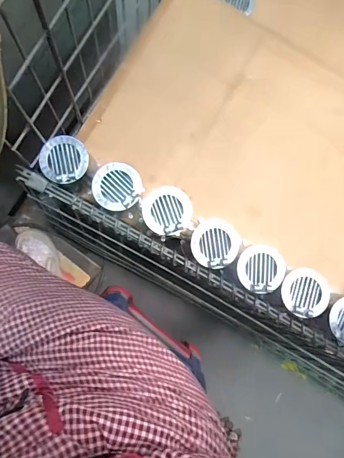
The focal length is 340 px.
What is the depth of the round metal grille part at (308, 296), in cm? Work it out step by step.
Opposite edges: (305, 267), (305, 319)
Real size: about 9.3 cm
Size in pixels = 319 - 267 = 52 px
Distance from the camera = focal length * real size / size in pixels = 340 * 9.3 / 52 = 60.8 cm
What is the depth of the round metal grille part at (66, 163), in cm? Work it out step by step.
Opposite edges: (38, 160), (89, 160)
Real size: about 9.1 cm
Size in pixels = 89 - 38 = 51 px
Distance from the camera = focal length * real size / size in pixels = 340 * 9.1 / 51 = 60.7 cm
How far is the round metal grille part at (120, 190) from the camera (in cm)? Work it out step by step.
Opposite edges: (91, 187), (142, 187)
Real size: about 9.3 cm
Size in pixels = 142 - 91 = 51 px
Distance from the camera = focal length * real size / size in pixels = 340 * 9.3 / 51 = 62.0 cm
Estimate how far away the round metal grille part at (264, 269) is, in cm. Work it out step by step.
Opposite edges: (261, 245), (261, 294)
Real size: about 9.1 cm
Size in pixels = 294 - 245 = 49 px
Distance from the camera = focal length * real size / size in pixels = 340 * 9.1 / 49 = 63.1 cm
